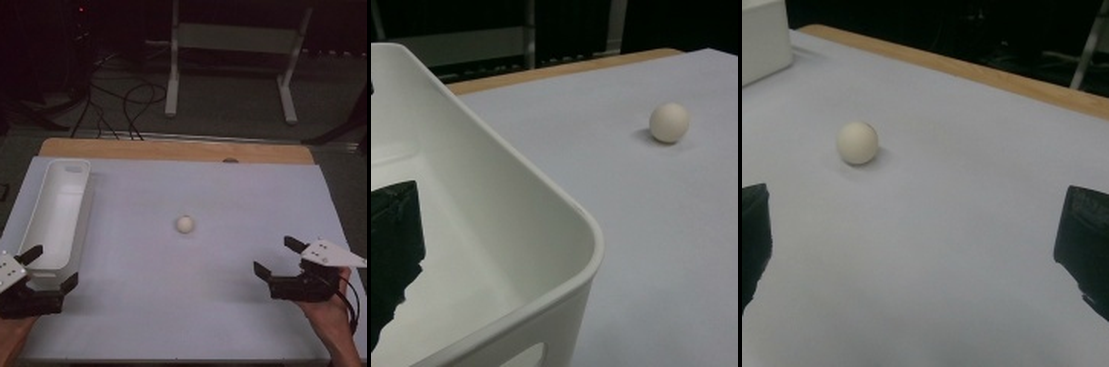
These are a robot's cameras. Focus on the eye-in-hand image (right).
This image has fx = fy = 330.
Query: How wide is the small white ball at (857, 143), for grasping purposes, in centimetres? Just the number.
Result: 4
Query: Depth to the small white ball at (857, 143), please. I need it in centimetres. Just the number.
Result: 30
